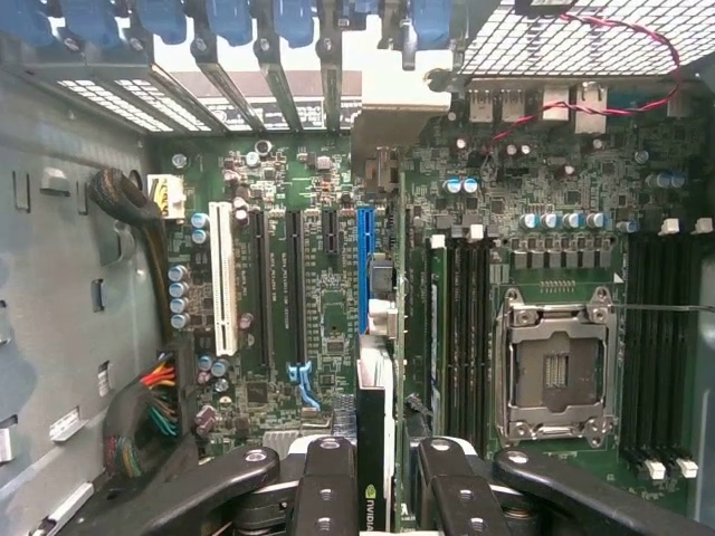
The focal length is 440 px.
the spot at pixel <613, 467> observed depth (m) ... 0.278
depth of the motherboard seen at <559, 190> (m) ... 0.259
camera range to the spot at pixel <415, 317> (m) ... 0.261
range the spot at pixel <415, 317> to the motherboard seen at <559, 190> (m) ... 0.114
the spot at pixel <439, 417> depth estimate (m) ... 0.249
real distance the spot at pixel <278, 377> to the spot at pixel <498, 374> (m) ... 0.133
3D dist the spot at pixel <439, 417> to the spot at pixel <451, 372> (m) ... 0.028
